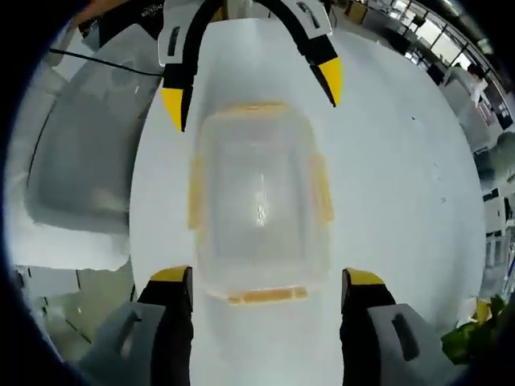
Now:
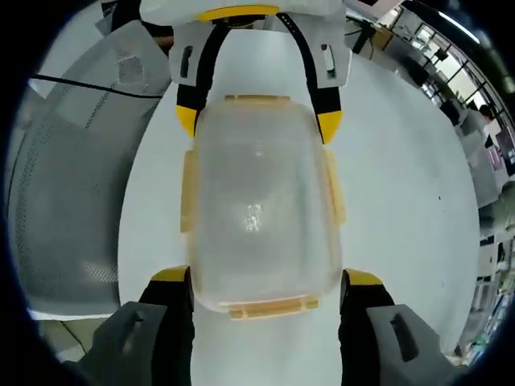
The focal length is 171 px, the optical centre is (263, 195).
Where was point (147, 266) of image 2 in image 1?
[158, 173]
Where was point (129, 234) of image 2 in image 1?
[144, 156]
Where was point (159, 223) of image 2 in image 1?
[170, 140]
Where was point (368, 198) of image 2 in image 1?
[331, 105]
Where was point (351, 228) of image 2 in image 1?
[319, 123]
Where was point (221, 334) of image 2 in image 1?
[219, 220]
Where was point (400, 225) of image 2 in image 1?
[369, 126]
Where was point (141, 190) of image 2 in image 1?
[155, 126]
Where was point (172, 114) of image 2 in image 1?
hidden
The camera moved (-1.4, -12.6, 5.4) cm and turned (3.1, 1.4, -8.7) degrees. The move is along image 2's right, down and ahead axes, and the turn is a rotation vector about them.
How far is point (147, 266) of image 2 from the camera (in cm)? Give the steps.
Same point in image 1: (158, 173)
Lens distortion: too large to triangulate
Depth by eye ≈ 15.4 cm
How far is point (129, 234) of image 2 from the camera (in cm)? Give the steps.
Same point in image 1: (144, 156)
Lens distortion: too large to triangulate
Depth by eye ≈ 16.1 cm
